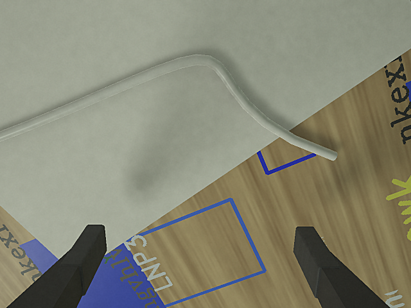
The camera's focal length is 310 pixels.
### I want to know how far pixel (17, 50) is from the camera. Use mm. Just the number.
153

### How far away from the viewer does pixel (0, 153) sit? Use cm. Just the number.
17.1

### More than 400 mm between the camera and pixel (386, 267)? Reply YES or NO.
NO.

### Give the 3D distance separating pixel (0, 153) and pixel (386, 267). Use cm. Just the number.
24.4

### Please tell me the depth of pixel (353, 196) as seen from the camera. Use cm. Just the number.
18.4

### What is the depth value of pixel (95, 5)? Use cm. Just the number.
14.7

